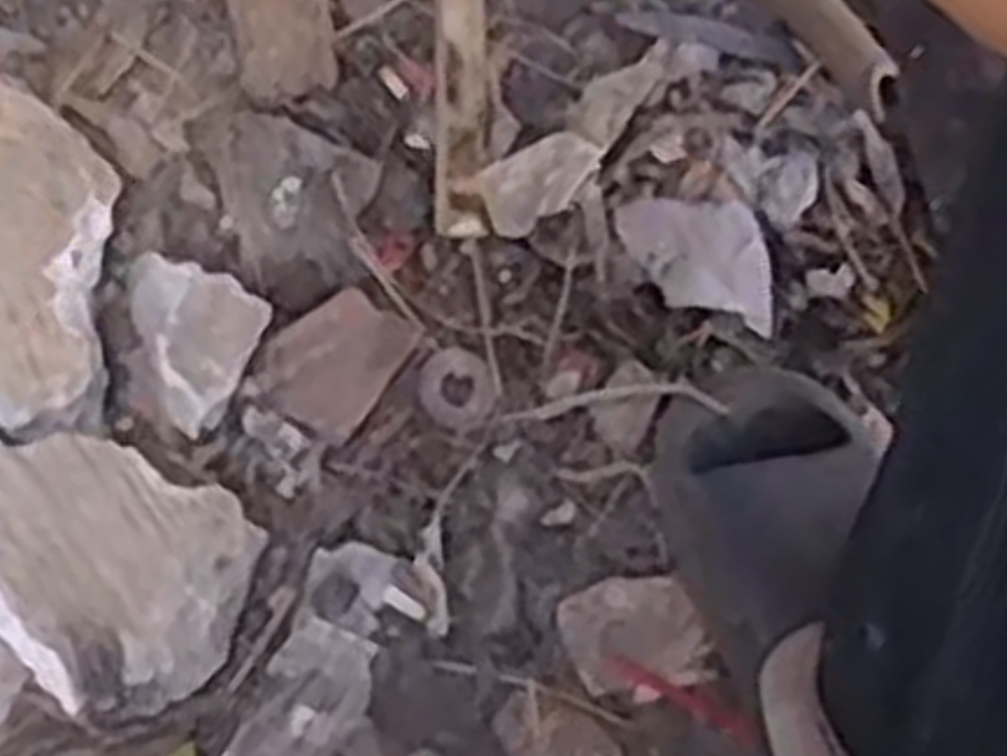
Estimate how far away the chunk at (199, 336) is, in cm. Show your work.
Edges: (194, 263), (194, 440)
Real size ≈ 9.7 cm
Size in the image = 440 - 263 = 177 px
Focal length ≈ 1640 px
Depth = focal length · real size / size in the image = 1640 · 9.7 / 177 = 89.9 cm
